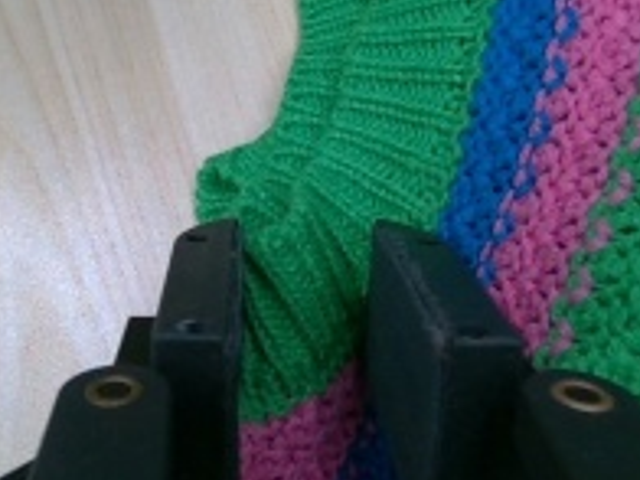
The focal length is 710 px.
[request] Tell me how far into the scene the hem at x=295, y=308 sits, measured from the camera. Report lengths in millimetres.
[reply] 97
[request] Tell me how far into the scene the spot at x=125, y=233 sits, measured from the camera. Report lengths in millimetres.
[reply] 128
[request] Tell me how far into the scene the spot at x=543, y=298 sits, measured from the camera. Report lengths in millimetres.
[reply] 92
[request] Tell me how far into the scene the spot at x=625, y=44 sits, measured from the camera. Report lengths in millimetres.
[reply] 101
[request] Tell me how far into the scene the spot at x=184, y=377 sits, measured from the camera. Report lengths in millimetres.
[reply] 68
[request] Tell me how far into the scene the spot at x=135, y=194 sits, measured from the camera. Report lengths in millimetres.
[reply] 130
